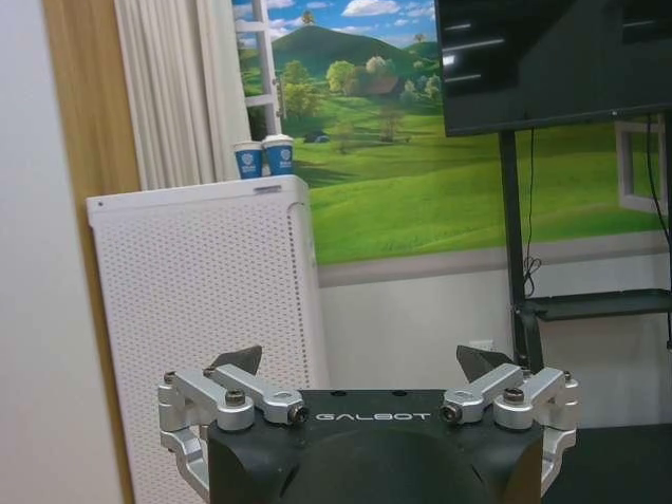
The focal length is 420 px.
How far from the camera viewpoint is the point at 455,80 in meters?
1.243

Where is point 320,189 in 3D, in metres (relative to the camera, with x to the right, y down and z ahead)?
(-0.056, -0.229, 1.538)

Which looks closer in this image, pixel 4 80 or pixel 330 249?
pixel 4 80

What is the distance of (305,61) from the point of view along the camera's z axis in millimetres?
1505

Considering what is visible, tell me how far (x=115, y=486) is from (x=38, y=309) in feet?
1.760

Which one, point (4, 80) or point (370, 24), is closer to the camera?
point (4, 80)

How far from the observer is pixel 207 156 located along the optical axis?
4.666 ft

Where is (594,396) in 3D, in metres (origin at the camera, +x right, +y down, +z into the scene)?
(0.972, 0.545, 1.540)

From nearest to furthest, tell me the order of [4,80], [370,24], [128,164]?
[4,80]
[128,164]
[370,24]

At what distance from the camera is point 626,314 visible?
3.959 ft

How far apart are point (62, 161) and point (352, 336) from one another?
107.4 cm

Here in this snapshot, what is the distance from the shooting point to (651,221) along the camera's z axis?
57.92 inches

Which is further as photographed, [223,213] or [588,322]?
[588,322]

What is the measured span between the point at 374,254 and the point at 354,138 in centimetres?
42.6

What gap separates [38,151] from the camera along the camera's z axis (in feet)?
3.534

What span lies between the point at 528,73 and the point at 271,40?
883mm

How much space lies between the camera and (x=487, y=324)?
1.542 m

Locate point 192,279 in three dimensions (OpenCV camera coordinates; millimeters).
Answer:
(-376, 72, 1095)

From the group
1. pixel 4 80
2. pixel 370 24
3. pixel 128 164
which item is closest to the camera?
pixel 4 80

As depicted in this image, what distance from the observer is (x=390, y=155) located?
59.50 inches

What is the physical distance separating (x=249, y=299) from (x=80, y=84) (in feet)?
2.538

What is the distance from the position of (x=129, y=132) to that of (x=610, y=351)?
6.159 ft

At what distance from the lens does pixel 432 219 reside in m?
1.520
